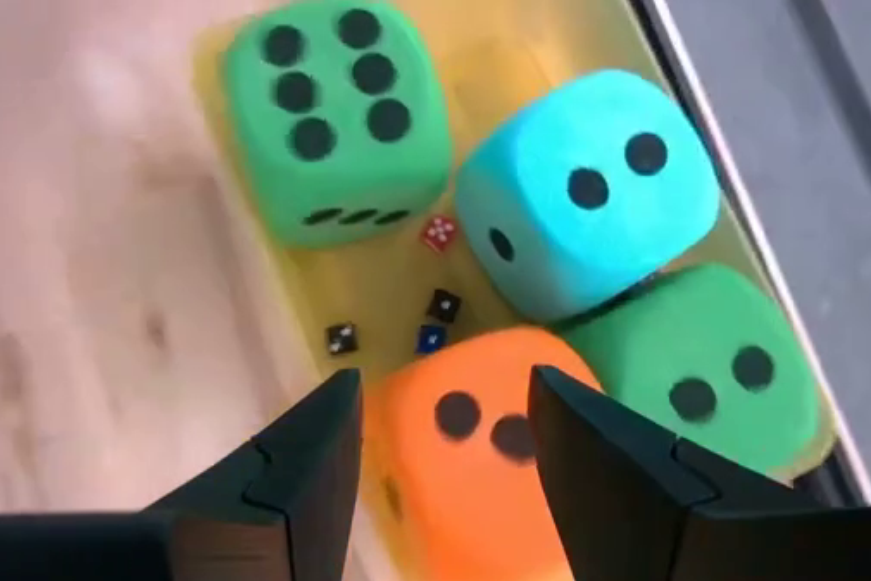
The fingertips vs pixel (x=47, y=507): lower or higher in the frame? Higher.
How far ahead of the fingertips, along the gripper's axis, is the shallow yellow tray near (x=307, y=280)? 16.7 centimetres.
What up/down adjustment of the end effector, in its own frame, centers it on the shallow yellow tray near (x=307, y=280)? 2.9 centimetres down.
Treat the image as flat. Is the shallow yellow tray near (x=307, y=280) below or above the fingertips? Above.
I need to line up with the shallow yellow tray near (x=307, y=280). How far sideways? 5.9 centimetres to the left.
